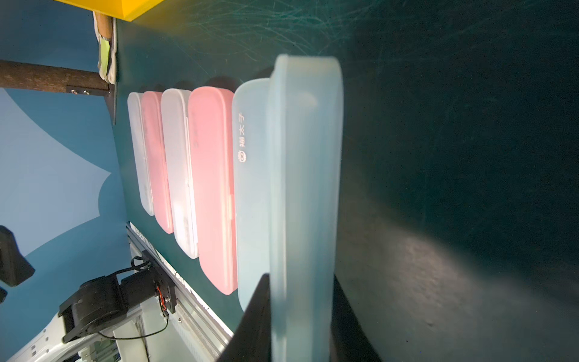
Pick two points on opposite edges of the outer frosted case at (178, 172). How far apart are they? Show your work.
Actual span ≈ 20.9 cm
Endpoints: (175, 88), (182, 249)
Span in pixels = sqrt((182 - 175)^2 + (249 - 88)^2) = 161 px
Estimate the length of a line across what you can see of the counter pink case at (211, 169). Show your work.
Actual span ≈ 21.2 cm
Endpoints: (210, 86), (214, 285)
Span in pixels = sqrt((214 - 210)^2 + (285 - 86)^2) = 199 px
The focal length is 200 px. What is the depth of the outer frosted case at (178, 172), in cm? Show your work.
Distance = focal length * actual span / span in pixels = 200 * 20.9 / 161 = 26.0 cm
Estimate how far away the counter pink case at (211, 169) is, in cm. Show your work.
Distance = focal length * actual span / span in pixels = 200 * 21.2 / 199 = 21.3 cm
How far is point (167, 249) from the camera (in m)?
0.413
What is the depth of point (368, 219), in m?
0.129
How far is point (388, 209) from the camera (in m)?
0.121
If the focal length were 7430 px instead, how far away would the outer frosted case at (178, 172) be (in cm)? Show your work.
Distance = focal length * actual span / span in pixels = 7430 * 20.9 / 161 = 964.5 cm
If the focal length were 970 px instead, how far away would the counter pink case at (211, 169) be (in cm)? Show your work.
Distance = focal length * actual span / span in pixels = 970 * 21.2 / 199 = 103.3 cm
